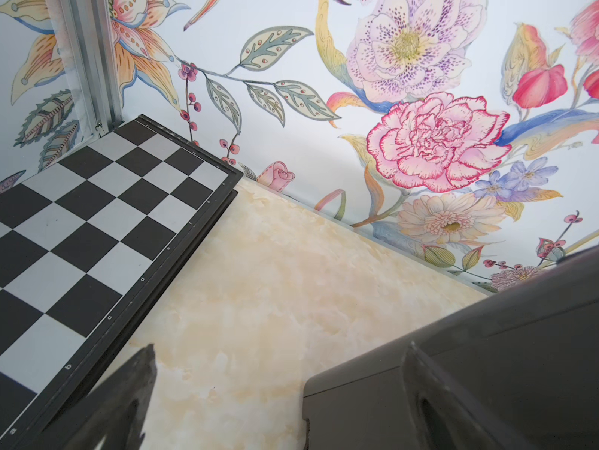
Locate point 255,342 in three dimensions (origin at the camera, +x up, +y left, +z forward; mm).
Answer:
(-112, 46, 256)

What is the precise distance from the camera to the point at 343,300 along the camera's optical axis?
1.078 feet

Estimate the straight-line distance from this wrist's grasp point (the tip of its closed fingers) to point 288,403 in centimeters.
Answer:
17.9

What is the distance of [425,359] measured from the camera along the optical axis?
9.1 cm

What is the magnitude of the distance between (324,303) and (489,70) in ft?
0.948

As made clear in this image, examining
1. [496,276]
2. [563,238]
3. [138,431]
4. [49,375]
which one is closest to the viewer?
[138,431]

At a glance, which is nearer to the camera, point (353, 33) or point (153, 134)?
point (353, 33)

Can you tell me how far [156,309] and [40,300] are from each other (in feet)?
0.280

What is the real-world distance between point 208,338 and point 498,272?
0.479 m

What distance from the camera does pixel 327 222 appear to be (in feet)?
1.311

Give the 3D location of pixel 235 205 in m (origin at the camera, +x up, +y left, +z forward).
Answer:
(0.026, 0.090, 0.345)

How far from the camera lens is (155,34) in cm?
29.0

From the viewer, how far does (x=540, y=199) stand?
0.352 m

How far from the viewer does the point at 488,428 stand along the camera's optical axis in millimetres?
67

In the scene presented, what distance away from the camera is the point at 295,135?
350 millimetres

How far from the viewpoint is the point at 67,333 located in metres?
0.172

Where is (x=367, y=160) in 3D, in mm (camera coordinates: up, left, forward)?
(84, -93, 356)

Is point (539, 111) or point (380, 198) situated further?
point (380, 198)

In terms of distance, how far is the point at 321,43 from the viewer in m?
0.271

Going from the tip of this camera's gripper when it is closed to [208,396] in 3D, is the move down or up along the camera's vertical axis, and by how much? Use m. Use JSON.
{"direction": "down", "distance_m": 0.091}

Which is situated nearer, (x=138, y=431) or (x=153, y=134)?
(x=138, y=431)

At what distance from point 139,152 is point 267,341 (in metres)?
0.251

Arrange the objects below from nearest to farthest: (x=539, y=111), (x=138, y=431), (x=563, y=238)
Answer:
(x=138, y=431), (x=539, y=111), (x=563, y=238)

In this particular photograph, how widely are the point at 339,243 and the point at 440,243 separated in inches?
7.09

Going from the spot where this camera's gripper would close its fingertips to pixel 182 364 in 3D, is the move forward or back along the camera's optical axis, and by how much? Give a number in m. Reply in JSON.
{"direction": "forward", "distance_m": 0.124}

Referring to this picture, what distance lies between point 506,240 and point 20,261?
1.897 feet

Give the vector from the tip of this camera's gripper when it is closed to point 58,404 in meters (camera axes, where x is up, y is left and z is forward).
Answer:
(-0.060, 0.149, 0.057)
